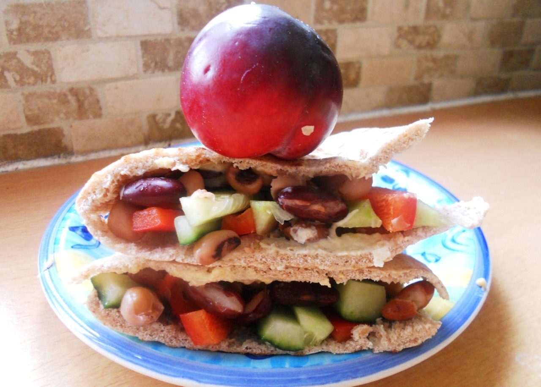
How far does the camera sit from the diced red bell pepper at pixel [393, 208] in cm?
20.3 cm

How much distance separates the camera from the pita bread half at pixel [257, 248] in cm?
20.2 cm

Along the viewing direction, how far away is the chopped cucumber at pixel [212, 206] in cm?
19.4 cm

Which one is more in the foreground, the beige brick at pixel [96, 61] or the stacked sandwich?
the stacked sandwich

